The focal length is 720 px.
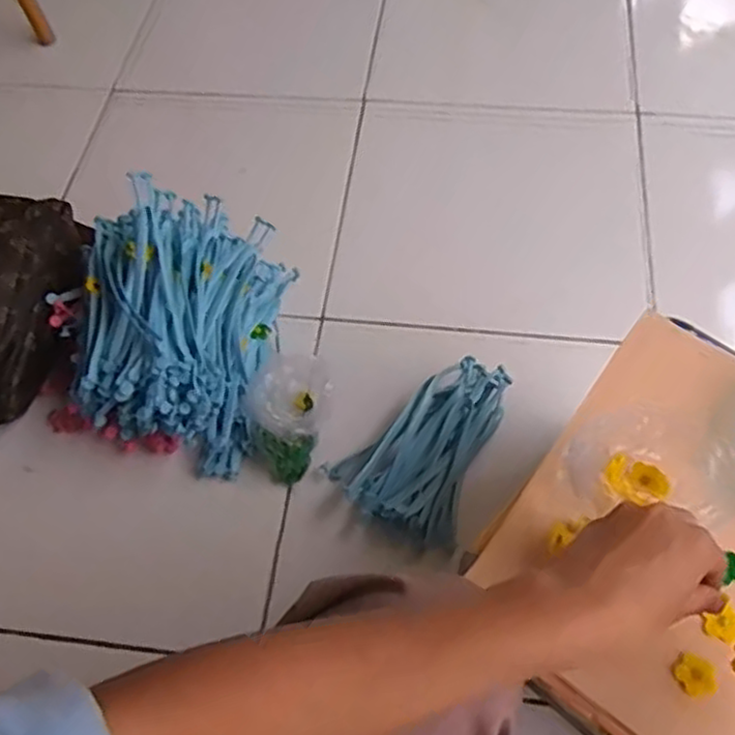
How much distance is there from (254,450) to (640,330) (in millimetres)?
414

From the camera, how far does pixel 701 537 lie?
365 mm

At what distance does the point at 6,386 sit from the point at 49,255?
15.2 centimetres

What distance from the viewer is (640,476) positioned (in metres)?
0.50

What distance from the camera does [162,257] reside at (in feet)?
2.35

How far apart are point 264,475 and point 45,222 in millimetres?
371

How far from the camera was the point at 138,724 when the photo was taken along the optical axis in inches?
11.47

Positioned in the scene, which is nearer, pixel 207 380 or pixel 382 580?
pixel 382 580

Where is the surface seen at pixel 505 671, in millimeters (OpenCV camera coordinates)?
(63, 139, 331)

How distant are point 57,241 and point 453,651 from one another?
0.67 metres

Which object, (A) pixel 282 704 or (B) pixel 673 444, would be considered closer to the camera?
(A) pixel 282 704

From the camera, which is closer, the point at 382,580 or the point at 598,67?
the point at 382,580

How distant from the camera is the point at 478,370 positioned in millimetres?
786

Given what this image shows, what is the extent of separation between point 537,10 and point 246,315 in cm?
110.3

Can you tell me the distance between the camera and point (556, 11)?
1514 mm

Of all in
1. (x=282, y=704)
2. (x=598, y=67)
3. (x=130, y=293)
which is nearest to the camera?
(x=282, y=704)

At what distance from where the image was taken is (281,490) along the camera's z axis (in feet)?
2.54

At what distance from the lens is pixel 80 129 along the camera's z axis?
3.411 feet

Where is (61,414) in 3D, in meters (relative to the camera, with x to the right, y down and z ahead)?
(-0.344, 0.053, 0.812)

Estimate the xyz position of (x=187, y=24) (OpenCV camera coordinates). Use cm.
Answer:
(-29.3, -55.9, 117.7)

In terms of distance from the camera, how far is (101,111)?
1.05 metres

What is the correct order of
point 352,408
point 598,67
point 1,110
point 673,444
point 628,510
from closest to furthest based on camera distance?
point 628,510, point 673,444, point 352,408, point 1,110, point 598,67

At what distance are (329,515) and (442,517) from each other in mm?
117
